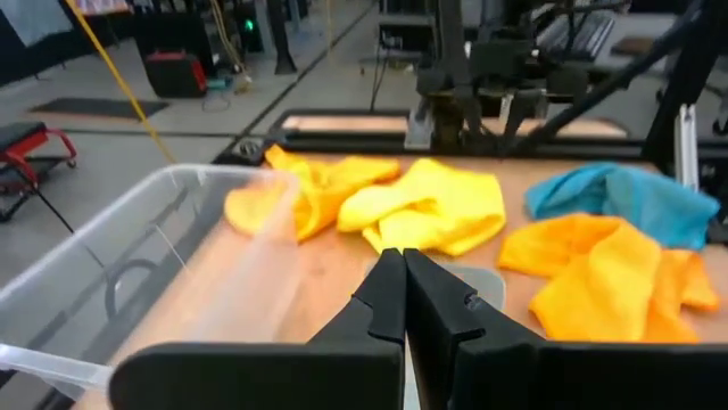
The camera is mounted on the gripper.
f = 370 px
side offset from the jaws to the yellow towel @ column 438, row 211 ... 0.086 m to the right
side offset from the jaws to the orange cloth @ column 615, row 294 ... 0.246 m to the right
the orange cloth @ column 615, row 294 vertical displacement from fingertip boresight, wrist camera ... 0.156 m down
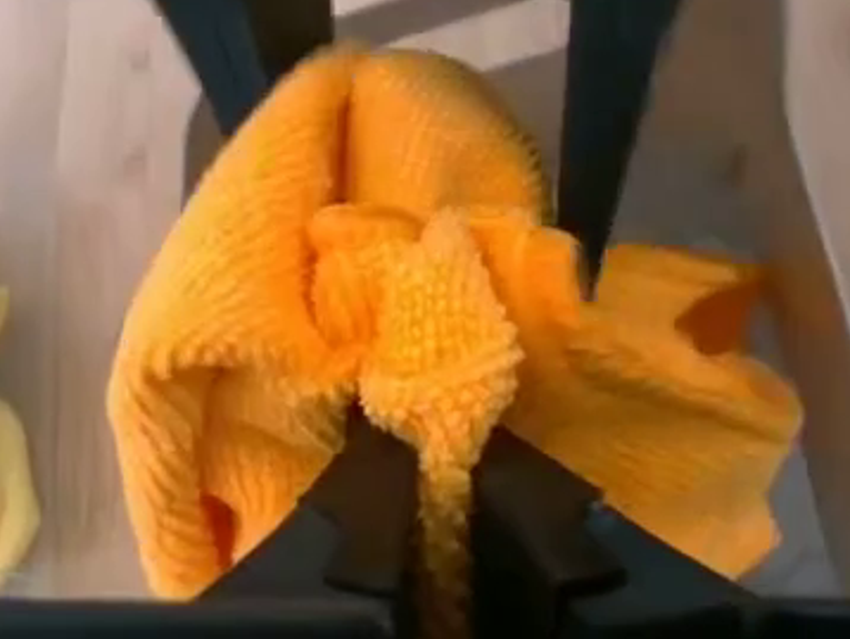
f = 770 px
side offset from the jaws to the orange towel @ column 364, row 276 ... 0.009 m to the left
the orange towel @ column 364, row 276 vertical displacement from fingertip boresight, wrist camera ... 0.024 m up
